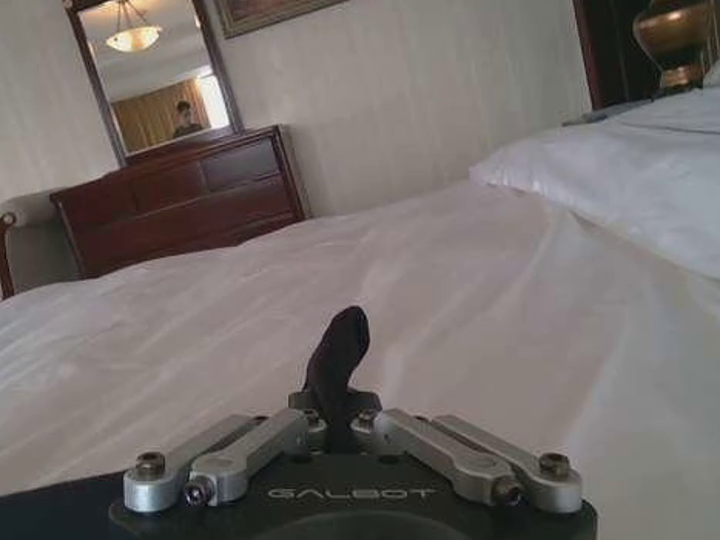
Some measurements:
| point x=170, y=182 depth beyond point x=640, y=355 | 2.39m. |
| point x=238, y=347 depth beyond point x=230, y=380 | 0.08m. |
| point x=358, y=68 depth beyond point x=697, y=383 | 2.82m. |
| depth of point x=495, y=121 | 3.26m. |
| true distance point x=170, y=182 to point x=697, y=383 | 2.71m. |
